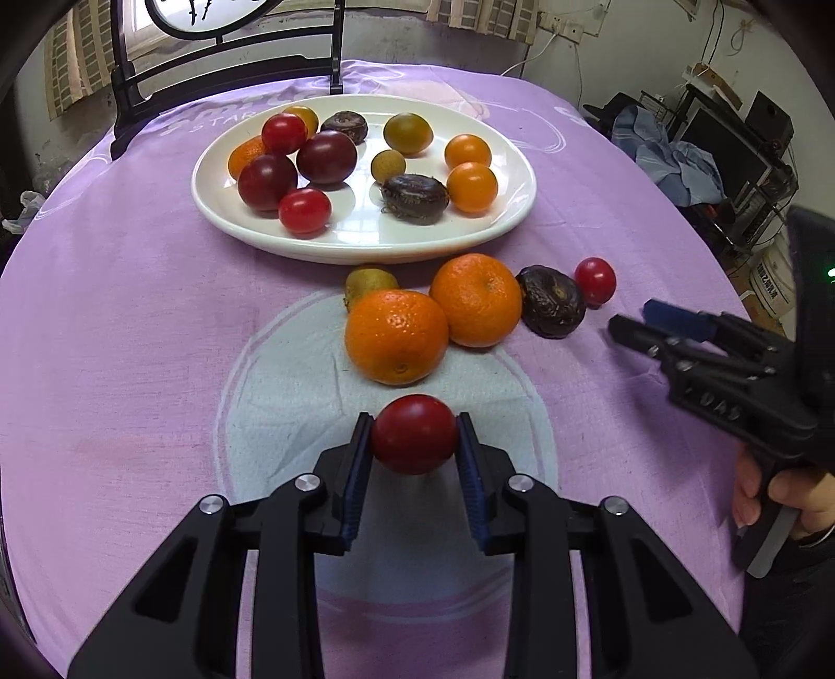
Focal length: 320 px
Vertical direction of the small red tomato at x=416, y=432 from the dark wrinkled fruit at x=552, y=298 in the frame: down
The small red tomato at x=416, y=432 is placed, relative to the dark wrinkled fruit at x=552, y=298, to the left in this shot.
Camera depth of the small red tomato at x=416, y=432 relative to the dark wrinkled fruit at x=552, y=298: closer.
